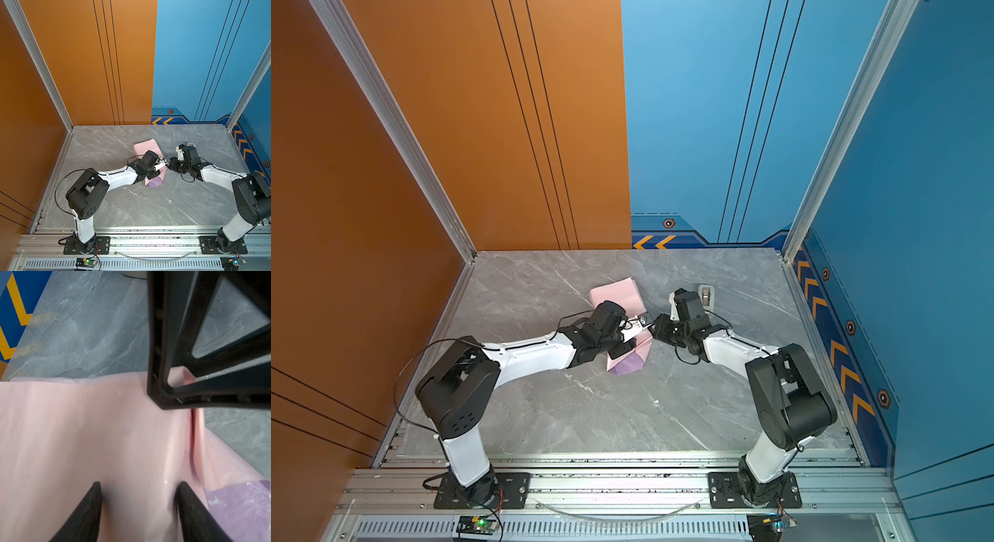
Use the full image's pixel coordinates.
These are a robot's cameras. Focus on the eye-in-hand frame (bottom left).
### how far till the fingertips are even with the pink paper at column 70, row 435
Roughly 3.3 cm.

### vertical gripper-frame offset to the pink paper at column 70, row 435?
1.6 cm up.

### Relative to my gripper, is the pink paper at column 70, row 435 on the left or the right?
Left.

